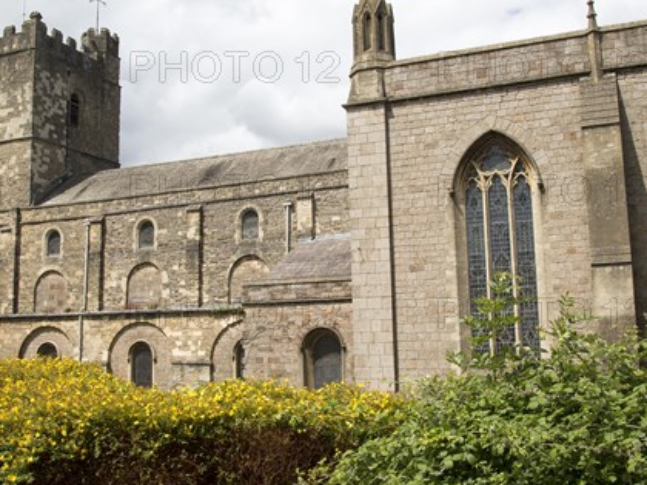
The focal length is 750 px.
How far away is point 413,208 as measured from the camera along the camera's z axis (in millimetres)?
16096

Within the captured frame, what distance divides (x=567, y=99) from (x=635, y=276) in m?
3.75

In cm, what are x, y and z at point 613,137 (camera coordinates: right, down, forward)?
(553, -200, 1472)

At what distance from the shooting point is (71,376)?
14.2 meters

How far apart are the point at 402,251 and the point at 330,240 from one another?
7.28m

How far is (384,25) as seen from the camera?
1702 centimetres

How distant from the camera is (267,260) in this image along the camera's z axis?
29089 millimetres

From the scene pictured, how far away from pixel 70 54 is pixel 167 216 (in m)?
14.8

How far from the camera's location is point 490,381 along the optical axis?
5761 millimetres

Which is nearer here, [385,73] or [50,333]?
[385,73]

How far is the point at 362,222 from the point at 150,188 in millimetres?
20737

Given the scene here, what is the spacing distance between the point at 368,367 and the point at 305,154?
17802mm

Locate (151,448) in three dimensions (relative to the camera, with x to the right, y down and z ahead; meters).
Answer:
(-1.95, 2.34, 8.41)

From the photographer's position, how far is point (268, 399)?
8697 mm

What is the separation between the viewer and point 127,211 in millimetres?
32600

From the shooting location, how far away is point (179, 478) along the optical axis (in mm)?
8344

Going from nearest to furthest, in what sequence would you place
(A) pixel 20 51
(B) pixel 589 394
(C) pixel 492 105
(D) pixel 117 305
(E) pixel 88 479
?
(B) pixel 589 394, (E) pixel 88 479, (C) pixel 492 105, (D) pixel 117 305, (A) pixel 20 51

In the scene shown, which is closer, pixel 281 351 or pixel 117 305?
pixel 281 351

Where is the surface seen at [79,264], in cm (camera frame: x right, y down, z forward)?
(-1099, 97, 3326)

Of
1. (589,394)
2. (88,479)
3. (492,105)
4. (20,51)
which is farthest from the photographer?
(20,51)

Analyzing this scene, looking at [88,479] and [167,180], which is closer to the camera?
[88,479]

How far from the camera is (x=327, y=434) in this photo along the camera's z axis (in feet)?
27.3

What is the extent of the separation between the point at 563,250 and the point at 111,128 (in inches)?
1323
